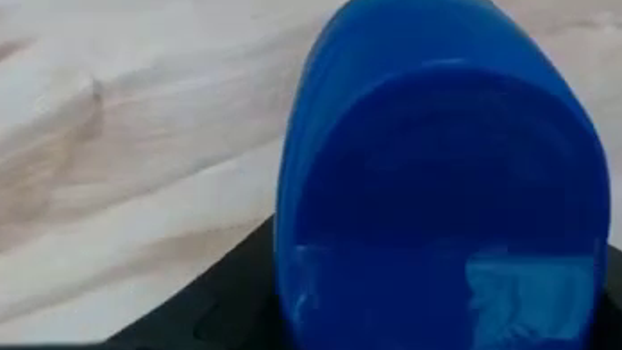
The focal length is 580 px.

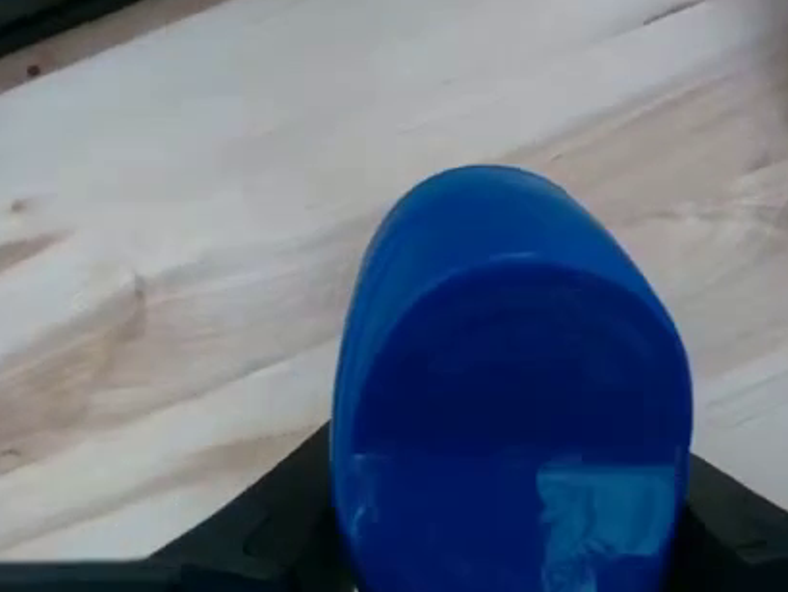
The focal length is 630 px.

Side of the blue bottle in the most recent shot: right.
